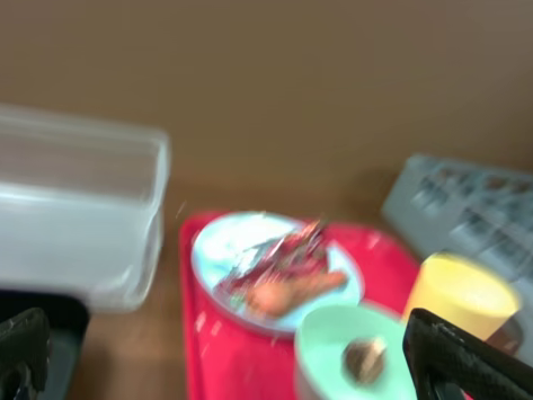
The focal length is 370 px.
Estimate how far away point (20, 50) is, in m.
0.51
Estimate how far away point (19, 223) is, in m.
0.40
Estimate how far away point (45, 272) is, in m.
0.34
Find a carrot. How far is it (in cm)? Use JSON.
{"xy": [273, 298], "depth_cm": 32.2}
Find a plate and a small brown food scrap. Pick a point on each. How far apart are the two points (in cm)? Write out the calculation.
Plate: pixel (241, 230), depth ≈ 43.1 cm
Small brown food scrap: pixel (363, 355), depth ≈ 29.3 cm
Difference across the image ≈ 12.9 cm
Depth difference = 43.1 - 29.3 = 13.8 cm
Total distance = √(difference across the image² + depth difference²) = √(12.9² + 13.8²) = 18.9 cm
